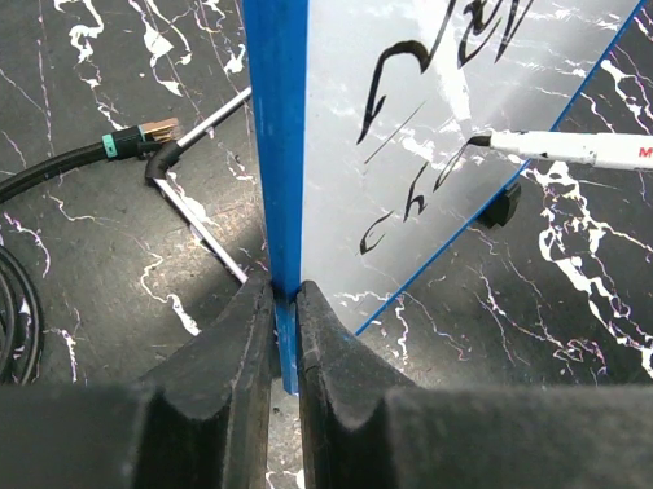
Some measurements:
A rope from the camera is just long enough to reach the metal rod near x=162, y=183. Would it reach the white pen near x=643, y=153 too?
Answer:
yes
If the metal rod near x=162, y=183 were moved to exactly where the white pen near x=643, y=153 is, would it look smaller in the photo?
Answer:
no
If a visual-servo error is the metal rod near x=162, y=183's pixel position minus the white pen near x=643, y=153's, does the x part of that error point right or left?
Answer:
left
